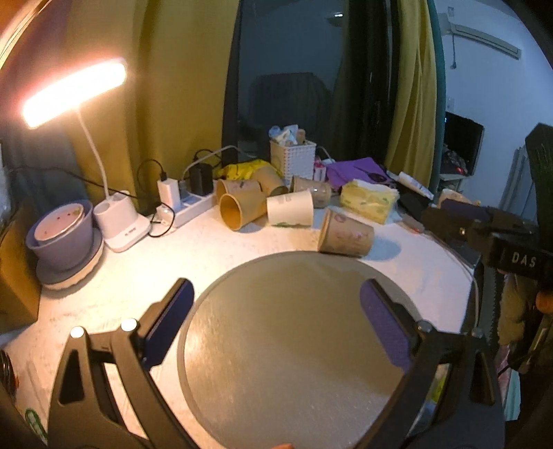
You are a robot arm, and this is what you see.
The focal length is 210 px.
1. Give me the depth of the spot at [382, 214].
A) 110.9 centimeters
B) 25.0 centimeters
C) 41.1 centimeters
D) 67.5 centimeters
C
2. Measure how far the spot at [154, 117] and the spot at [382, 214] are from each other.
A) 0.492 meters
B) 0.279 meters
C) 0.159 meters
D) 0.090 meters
A
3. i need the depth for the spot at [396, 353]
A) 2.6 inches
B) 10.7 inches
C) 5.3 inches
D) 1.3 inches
A
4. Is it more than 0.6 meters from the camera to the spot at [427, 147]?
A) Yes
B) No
A
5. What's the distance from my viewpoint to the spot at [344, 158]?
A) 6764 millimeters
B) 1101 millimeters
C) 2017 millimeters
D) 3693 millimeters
B
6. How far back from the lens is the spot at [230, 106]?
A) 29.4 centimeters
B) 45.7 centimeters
B
